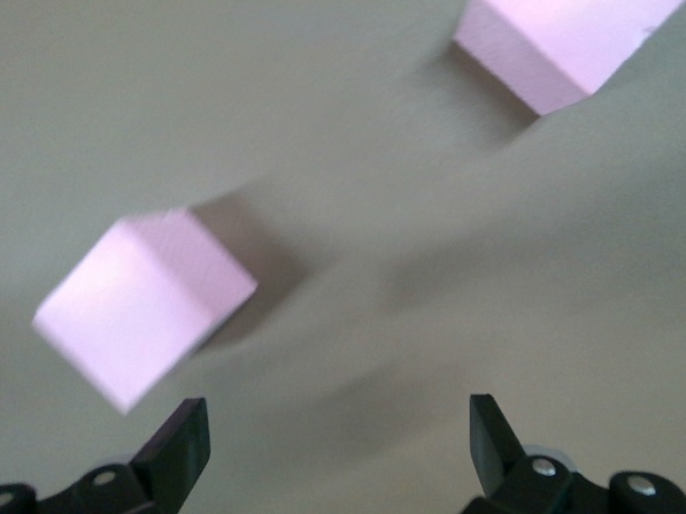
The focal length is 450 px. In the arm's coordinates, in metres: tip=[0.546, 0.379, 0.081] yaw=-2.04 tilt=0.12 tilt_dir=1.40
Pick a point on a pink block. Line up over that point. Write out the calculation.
Pink block: pixel (156, 284)
Spot straight below the gripper: (365, 326)
Error right in the picture ≈ -0.083 m
Error up in the picture ≈ 0.038 m
Picture right, in the arm's axes = (cos(yaw), sin(yaw)) = (cos(-2.04), sin(-2.04)) = (-0.452, -0.892)
Picture up, in the arm's axes = (-sin(yaw), cos(yaw)) = (0.892, -0.452)
Move = error right * picture right + error up * picture up = -0.083 * (-0.452, -0.892) + 0.038 * (0.892, -0.452) = (0.071, 0.057) m
Target = tip + move = (0.546, 0.379) + (0.071, 0.057) = (0.617, 0.436) m
Distance to move = sqrt(0.071^2 + 0.057^2) = 0.091 m
Already lined up (within 0.02 m)? 0.091 >= 0.02, so no
